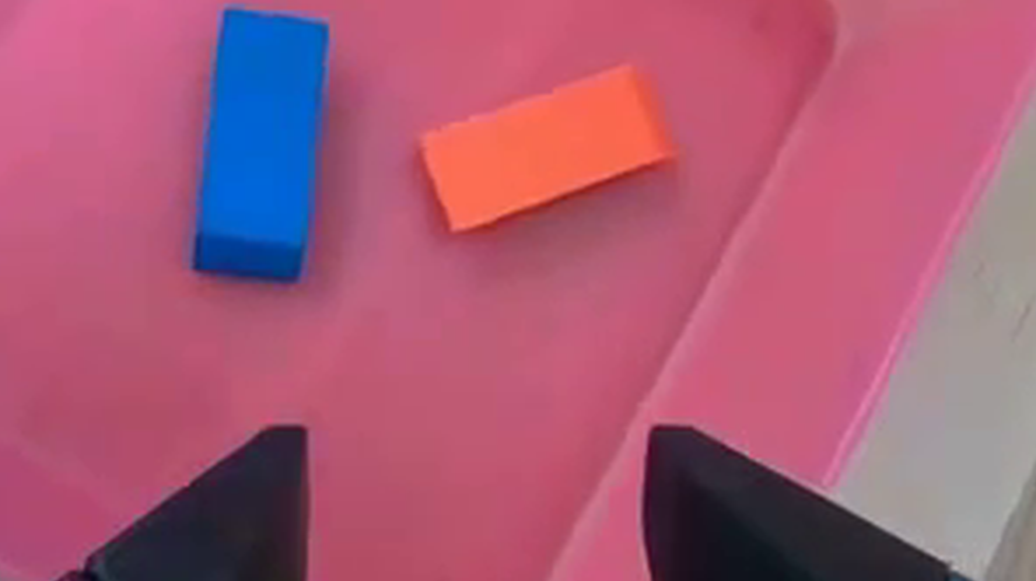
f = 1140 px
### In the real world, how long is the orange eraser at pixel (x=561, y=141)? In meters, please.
I'd say 0.046 meters.

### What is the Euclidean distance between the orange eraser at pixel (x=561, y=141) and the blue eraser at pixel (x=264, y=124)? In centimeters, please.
5.7 centimeters

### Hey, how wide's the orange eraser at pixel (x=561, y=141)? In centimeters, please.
I'd estimate 2.0 centimeters.

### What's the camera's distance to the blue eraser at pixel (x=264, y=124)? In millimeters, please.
The depth is 210 millimeters.

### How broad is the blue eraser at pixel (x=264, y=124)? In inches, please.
About 0.8 inches, judging by the image.

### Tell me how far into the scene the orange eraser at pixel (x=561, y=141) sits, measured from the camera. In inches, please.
Estimated at 8.6 inches.

